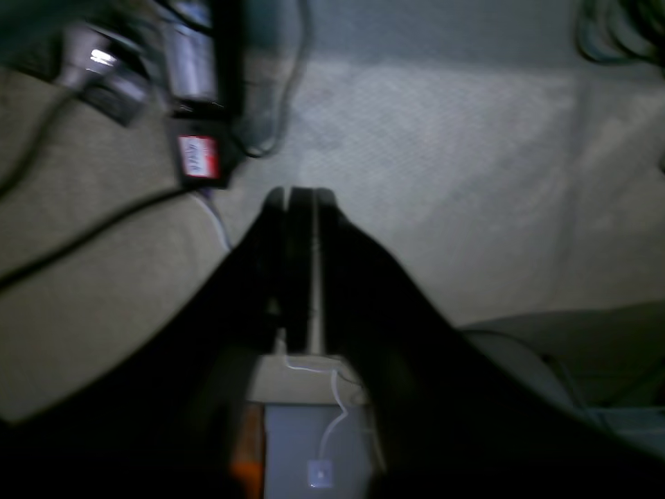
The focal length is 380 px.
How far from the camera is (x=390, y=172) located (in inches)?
28.18

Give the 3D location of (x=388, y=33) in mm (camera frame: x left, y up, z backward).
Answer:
(-81, 315, -561)

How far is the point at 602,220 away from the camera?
0.85m

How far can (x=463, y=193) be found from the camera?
766 mm

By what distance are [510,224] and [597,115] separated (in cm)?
24.4

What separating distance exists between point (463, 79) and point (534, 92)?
12.7cm

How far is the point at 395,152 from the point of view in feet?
2.26

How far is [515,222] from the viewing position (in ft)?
2.71

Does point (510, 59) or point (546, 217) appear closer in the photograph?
point (510, 59)

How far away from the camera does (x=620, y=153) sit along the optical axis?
2.432 ft

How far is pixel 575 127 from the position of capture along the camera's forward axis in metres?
0.70

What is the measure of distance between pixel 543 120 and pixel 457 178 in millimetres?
166

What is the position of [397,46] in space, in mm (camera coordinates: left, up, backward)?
(-96, 303, -575)

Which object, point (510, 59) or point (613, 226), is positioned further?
point (613, 226)

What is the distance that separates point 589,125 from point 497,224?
0.769 feet

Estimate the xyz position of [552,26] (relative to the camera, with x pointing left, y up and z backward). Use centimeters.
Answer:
(-32.4, 32.9, -58.2)

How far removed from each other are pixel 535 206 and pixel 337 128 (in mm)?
449

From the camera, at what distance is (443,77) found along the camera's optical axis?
616 mm

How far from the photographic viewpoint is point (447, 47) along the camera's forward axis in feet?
1.93

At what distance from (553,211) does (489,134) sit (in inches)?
10.00
